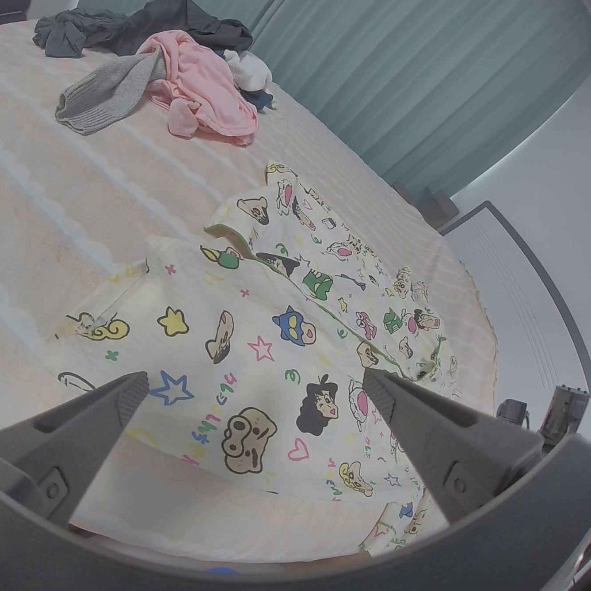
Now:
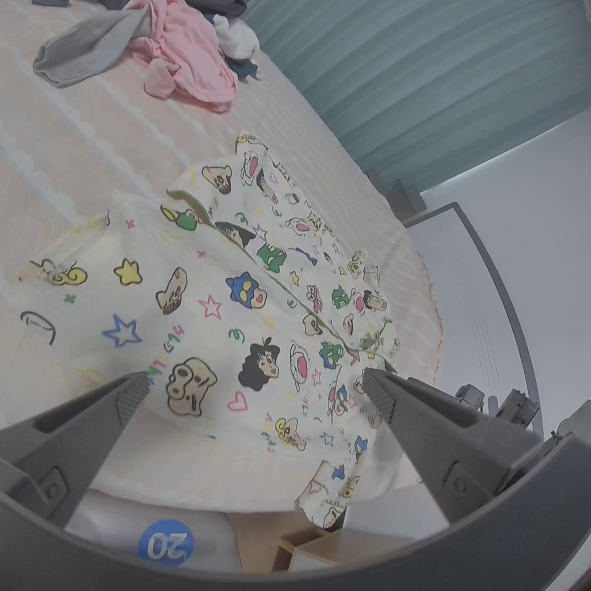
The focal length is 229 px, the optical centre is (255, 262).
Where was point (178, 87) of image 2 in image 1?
[201, 125]
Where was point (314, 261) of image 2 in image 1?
[362, 286]
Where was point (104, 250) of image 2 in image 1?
[145, 299]
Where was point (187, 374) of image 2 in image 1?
[244, 426]
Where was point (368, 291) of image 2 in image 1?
[418, 310]
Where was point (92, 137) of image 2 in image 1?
[122, 182]
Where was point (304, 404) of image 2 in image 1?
[367, 445]
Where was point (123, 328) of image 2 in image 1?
[173, 385]
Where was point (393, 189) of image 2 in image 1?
[422, 198]
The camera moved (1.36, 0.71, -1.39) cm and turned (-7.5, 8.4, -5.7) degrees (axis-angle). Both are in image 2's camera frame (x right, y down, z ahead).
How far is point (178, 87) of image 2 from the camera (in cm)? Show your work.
Same point in image 1: (201, 125)
Lens distortion: too large to triangulate
Depth: about 29.0 cm
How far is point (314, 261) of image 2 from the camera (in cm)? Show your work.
Same point in image 1: (362, 286)
Lens distortion: too large to triangulate
Depth: about 38.1 cm
